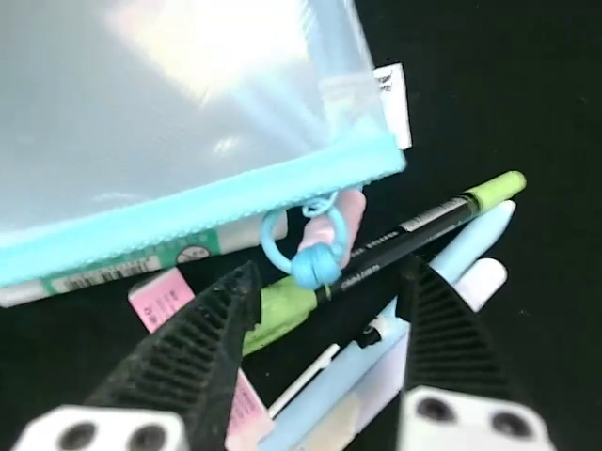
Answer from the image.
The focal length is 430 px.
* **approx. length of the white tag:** 3.2 cm.
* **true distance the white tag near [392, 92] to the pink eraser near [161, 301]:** 11.2 cm.
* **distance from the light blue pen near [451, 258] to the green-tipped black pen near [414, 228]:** 2.3 cm.
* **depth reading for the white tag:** 16.3 cm.
